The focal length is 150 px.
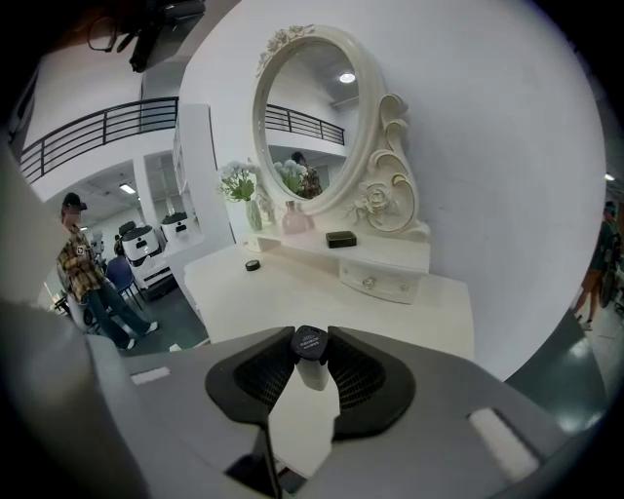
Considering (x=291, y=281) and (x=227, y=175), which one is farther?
(x=227, y=175)

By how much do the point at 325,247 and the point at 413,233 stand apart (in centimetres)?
20.9

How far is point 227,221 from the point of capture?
3.893 ft

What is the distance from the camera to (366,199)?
0.34 metres

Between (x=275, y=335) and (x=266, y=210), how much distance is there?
2.051 ft

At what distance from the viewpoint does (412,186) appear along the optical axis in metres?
0.26

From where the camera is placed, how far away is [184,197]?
4.501 feet

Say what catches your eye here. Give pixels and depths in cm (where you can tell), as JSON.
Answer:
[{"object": "makeup bottle", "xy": [313, 371]}, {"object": "tabletop", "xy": [322, 291], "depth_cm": 34.0}]

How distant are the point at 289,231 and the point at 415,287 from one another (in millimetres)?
386

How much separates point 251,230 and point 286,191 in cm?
22.2

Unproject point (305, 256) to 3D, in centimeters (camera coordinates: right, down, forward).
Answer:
(-2.6, 1.4, 52.3)

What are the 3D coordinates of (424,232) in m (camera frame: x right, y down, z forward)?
(0.249, -0.046, 0.283)

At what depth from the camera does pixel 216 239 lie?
45.07 inches

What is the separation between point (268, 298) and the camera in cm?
33.7

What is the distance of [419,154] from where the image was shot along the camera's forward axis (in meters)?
0.25

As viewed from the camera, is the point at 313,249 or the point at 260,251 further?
the point at 260,251

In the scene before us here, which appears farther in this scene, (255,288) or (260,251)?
(260,251)

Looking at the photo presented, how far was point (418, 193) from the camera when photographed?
28.9 centimetres
